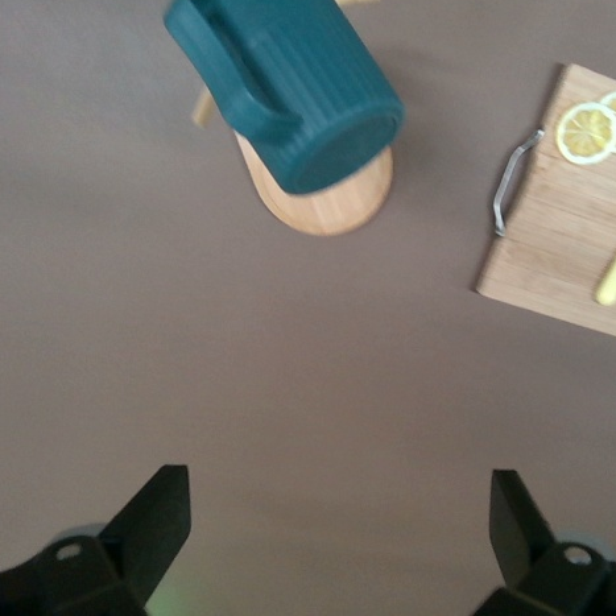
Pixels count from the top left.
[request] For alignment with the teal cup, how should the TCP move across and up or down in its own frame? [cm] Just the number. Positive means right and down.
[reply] -2.8, -16.0
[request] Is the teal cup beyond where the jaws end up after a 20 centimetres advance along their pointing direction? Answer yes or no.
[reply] no
